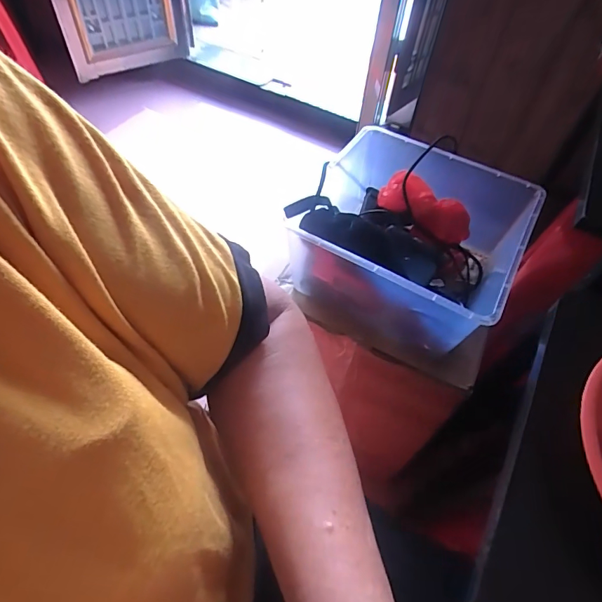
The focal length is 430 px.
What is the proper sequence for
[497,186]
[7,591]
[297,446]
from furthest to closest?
[497,186], [297,446], [7,591]

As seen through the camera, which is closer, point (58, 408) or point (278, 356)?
point (58, 408)

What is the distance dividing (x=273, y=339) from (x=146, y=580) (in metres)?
0.150

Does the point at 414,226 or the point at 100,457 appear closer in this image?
the point at 100,457

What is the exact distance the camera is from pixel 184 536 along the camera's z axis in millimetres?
176

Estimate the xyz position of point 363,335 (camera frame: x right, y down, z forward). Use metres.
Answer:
(0.093, 0.051, 0.630)

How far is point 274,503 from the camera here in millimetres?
228

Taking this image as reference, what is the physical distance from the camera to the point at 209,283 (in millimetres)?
237

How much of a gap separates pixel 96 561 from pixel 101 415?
48 millimetres

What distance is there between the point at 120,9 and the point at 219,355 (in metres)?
1.953

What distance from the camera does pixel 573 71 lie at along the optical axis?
116.9cm

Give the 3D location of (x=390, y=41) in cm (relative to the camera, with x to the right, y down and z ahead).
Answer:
(29.9, -86.6, 142.0)

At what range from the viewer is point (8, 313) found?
13.4 cm

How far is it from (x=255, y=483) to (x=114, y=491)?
111 mm

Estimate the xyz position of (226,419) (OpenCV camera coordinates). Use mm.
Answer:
(-50, 79, 282)

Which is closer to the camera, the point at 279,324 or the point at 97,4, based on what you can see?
the point at 279,324

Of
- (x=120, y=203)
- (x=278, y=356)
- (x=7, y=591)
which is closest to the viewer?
(x=7, y=591)

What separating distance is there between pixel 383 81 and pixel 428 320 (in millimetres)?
1357

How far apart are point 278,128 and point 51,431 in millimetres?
2049

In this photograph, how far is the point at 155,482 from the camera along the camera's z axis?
0.167m

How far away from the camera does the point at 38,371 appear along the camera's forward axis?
0.455 feet

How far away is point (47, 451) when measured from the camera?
0.136 m

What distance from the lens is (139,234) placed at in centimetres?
19.3
